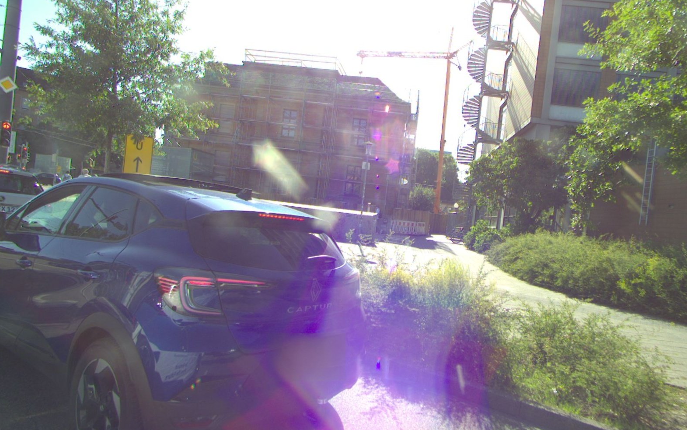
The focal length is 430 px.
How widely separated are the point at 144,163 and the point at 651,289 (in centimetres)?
1142

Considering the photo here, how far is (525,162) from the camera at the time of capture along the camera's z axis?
69.8 feet

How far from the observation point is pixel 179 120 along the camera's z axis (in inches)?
419

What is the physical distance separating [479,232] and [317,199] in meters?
15.0

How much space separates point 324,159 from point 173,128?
89.0 ft

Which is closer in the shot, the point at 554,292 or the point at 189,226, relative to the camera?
the point at 189,226

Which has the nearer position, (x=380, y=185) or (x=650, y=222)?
(x=650, y=222)

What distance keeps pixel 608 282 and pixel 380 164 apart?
96.2 ft

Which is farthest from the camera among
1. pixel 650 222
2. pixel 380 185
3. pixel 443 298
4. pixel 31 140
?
pixel 31 140

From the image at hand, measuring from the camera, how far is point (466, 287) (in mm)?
4789

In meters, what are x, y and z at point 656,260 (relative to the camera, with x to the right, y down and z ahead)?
(6.90, 0.96, 9.02)

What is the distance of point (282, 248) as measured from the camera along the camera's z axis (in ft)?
8.54

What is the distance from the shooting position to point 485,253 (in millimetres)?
21172

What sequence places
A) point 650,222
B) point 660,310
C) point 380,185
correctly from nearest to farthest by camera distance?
point 660,310, point 650,222, point 380,185

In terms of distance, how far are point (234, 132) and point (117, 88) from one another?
101 ft

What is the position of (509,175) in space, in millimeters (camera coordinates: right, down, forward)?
(8525, -1933, 21568)

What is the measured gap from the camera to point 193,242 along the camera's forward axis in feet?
7.60

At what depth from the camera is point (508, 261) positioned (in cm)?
1414

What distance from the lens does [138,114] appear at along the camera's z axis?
30.6 ft

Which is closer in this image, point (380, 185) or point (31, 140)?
point (380, 185)

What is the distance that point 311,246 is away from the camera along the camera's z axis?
2.88 meters

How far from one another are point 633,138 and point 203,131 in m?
8.99

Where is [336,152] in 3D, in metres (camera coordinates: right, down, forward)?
(-0.54, -5.32, 38.59)
